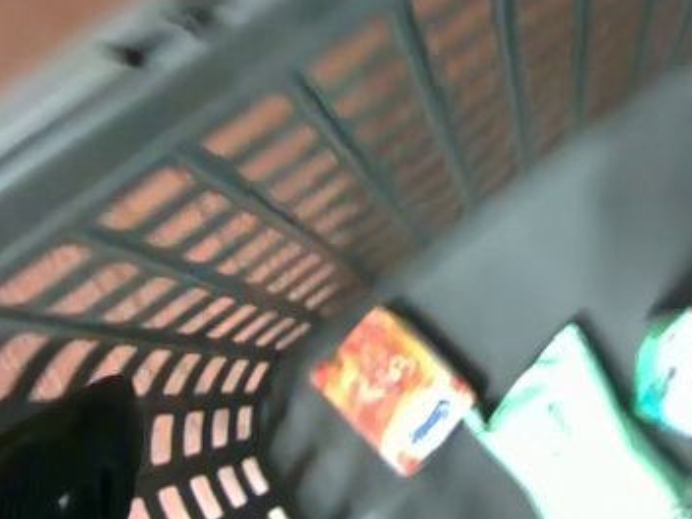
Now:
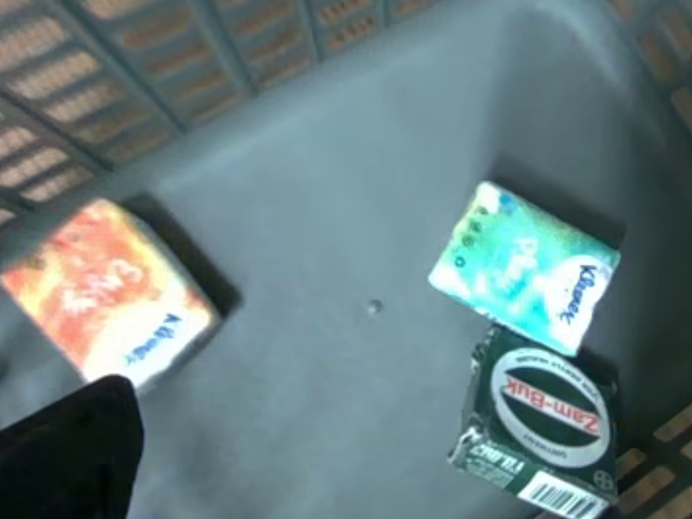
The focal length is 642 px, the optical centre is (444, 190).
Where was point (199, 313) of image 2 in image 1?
[464, 394]
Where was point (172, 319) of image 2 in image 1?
[443, 402]
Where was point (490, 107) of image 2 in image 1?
[678, 188]
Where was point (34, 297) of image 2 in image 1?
[337, 391]
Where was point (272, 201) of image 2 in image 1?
[503, 293]
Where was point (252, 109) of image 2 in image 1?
[477, 218]
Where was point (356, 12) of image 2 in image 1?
[559, 131]
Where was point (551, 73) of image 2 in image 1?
out of view
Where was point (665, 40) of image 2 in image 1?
out of view
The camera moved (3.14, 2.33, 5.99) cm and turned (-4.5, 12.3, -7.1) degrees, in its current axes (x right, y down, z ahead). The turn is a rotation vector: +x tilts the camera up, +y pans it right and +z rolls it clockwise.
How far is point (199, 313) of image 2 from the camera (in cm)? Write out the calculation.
In image 1: (464, 394)
Lens distortion: small
Without the rotation = (464, 394) rotated by (4.5, -12.3, 7.1) degrees = (304, 336)
Disparity in x = 304 - 199 = 105 px
Pixels from centre = 304 - 444 = -140 px
Depth = (focal length * move right - pixels from centre * move ahead) / disparity = (642 * 3.14 - (-140) * 5.99) / 105 = (2015.88 - (-838.6)) / 105 = 2854.48 / 105 = 27.2 cm
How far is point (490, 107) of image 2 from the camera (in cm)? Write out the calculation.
In image 1: (678, 188)
Lens distortion: small
Without the rotation = (678, 188) rotated by (4.5, -12.3, 7.1) degrees = (533, 158)
Disparity in y = 158 - 107 = 51 px
Pixels from centre = 158 - 190 = -32 px
Depth = (focal length * move down - pixels from centre * move ahead) / disparity = (642 * 2.33 - (-32) * 5.99) / 51 = (1495.86 - (-191.68)) / 51 = 1687.54 / 51 = 33.1 cm
